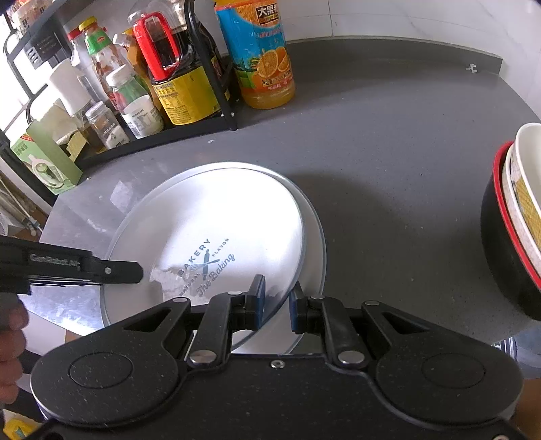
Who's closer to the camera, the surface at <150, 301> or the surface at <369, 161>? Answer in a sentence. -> From the camera's viewpoint, the closer of the surface at <150, 301> and the surface at <369, 161> is the surface at <150, 301>.
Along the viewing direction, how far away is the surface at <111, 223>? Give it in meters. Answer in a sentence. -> Looking through the camera, the surface at <111, 223> is about 0.306 m away.
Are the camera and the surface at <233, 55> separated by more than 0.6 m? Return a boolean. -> False
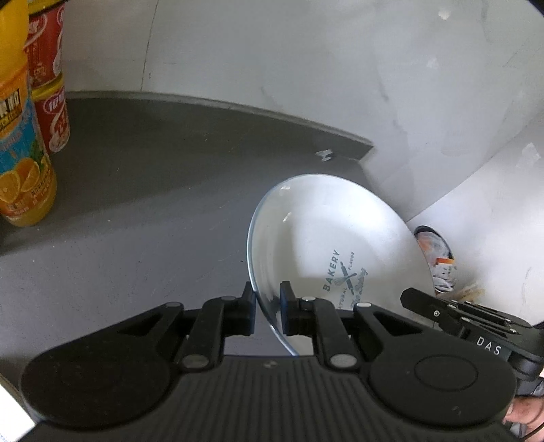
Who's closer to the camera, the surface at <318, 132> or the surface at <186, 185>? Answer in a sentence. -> From the camera's viewpoint, the closer of the surface at <318, 132> and the surface at <186, 185> is the surface at <186, 185>.
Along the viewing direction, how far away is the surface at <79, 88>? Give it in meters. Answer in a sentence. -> Looking through the camera, the surface at <79, 88> is about 0.242 m away.
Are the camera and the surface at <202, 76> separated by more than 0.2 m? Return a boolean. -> True
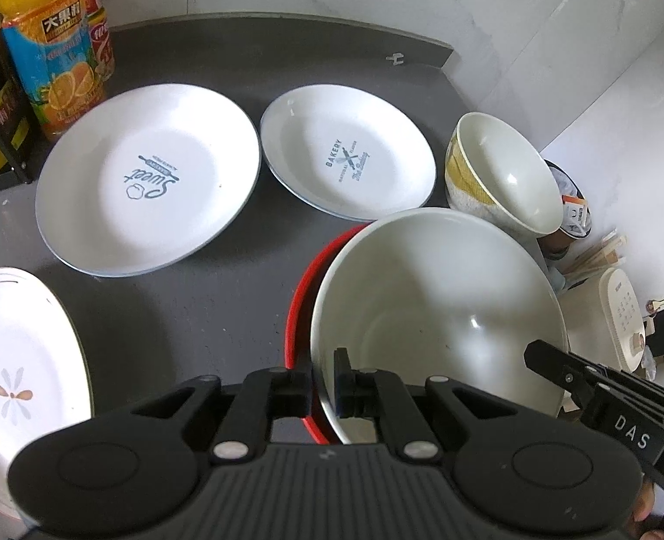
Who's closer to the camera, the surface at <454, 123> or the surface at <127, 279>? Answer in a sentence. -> From the camera's viewpoint, the closer of the surface at <454, 123> and the surface at <127, 279> is the surface at <127, 279>.
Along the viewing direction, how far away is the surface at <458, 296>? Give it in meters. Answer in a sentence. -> Looking through the camera, the surface at <458, 296> is about 0.212 m away.
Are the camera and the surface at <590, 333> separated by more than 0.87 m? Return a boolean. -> False
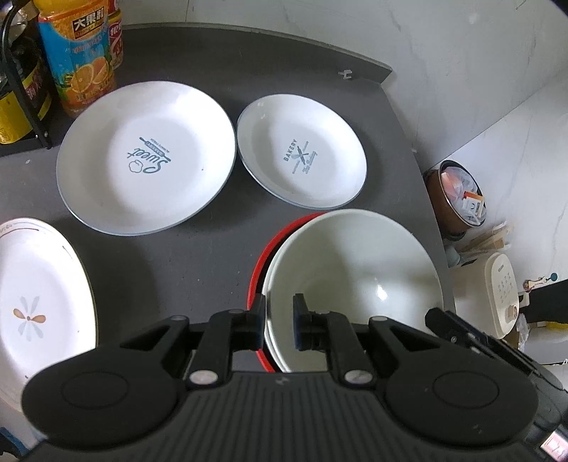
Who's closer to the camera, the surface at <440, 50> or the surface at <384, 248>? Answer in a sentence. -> From the camera's viewpoint, the closer of the surface at <440, 50> and the surface at <384, 248> is the surface at <384, 248>.
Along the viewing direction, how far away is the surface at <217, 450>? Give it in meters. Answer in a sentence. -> Looking through the camera, the surface at <217, 450> is about 0.036 m away.
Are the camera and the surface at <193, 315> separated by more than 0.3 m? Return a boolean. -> False
